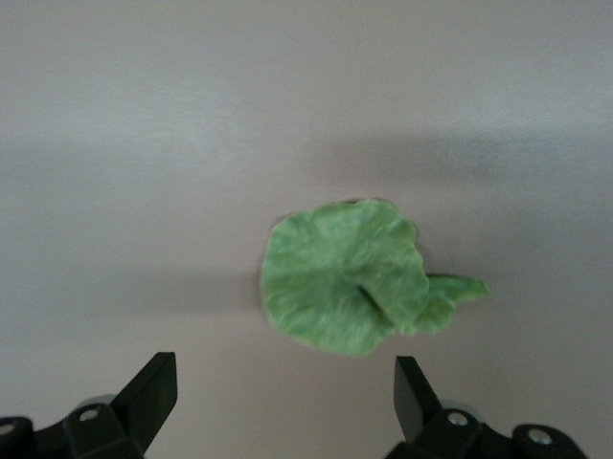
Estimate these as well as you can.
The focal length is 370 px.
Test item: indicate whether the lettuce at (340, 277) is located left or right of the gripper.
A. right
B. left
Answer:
A
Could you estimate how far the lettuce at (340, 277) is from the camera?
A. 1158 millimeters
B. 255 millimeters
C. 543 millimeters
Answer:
B
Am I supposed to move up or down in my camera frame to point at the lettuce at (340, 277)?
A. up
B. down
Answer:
A
